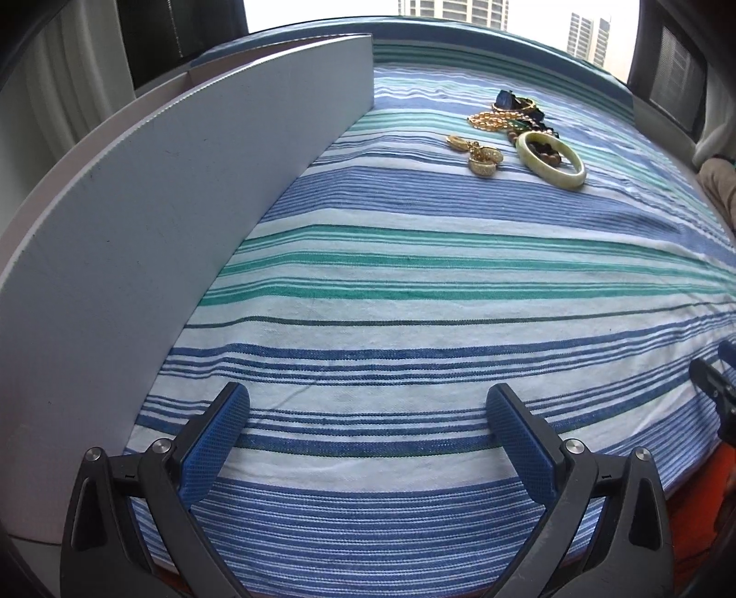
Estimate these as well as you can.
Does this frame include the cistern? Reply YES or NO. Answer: NO
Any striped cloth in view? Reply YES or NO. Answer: YES
